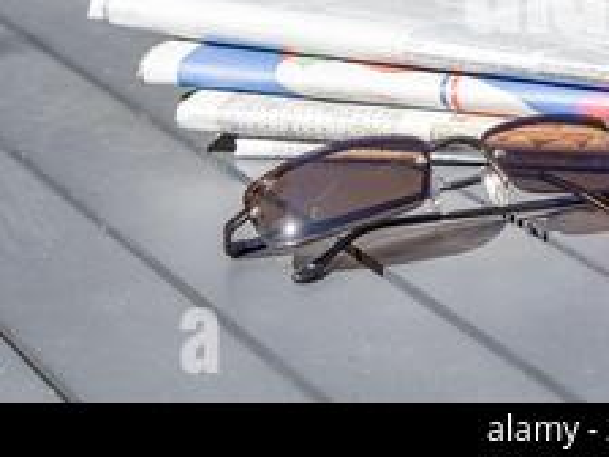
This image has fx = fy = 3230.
**What's the overall length of the dark tinted lens near 338,191?
1. 9.0 centimetres 2. 5.8 centimetres**
2

**In three-dimensional space, how far apart are the sunglasses near 409,183 and the sunglasses frame near 433,191?**
1.1 centimetres

**What distance separates the sunglasses temple arm near 403,221 from the dark tinted lens near 338,191?
1. 2.3 centimetres 2. 3.4 centimetres**
1

